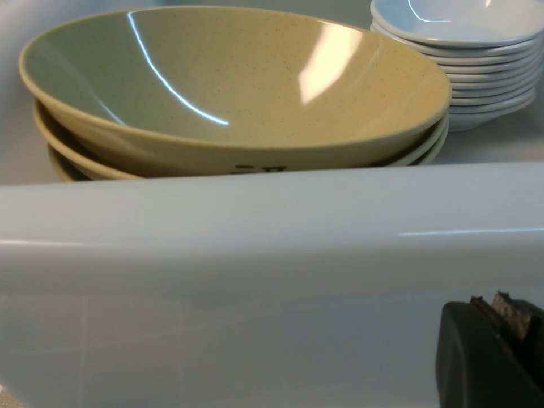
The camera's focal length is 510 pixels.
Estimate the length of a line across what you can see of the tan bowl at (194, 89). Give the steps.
Physical size ≈ 20.5 cm
Edges: (35, 95), (449, 82)
Size in pixels = √((449 − 35)² + (95 − 82)²) = 414 px
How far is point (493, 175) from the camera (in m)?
0.14
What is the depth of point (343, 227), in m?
0.13
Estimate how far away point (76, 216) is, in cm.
13.3
